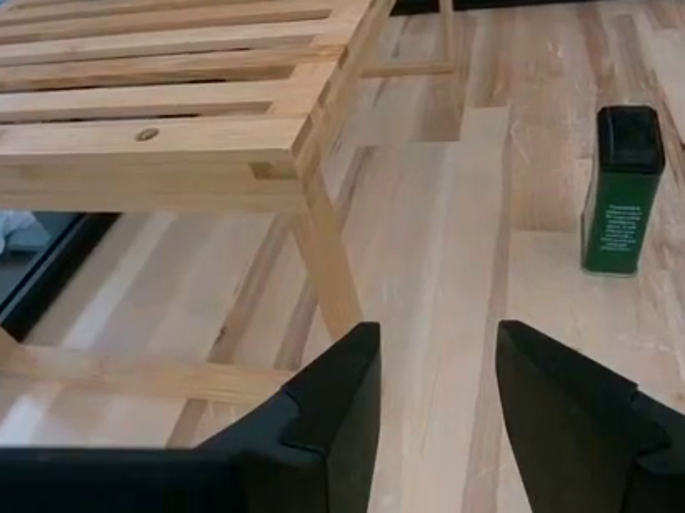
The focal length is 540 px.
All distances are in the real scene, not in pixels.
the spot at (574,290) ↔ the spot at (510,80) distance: 26.7 centimetres.
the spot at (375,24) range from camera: 25.1 centimetres.
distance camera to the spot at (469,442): 26.5 centimetres.
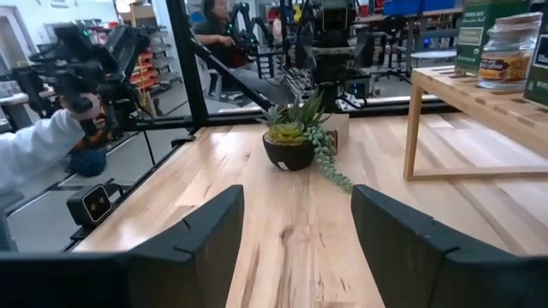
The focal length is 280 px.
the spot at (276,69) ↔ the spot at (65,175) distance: 196.6 centimetres.
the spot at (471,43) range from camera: 29.1 centimetres.
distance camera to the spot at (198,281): 6.1 centimetres.
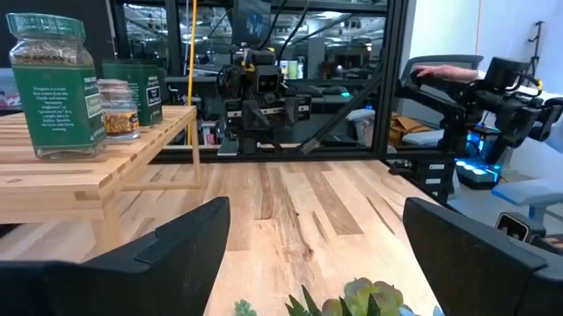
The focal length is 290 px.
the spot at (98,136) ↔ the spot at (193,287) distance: 22.8 centimetres.
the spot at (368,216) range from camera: 50.2 centimetres.
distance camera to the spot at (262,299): 31.9 centimetres.
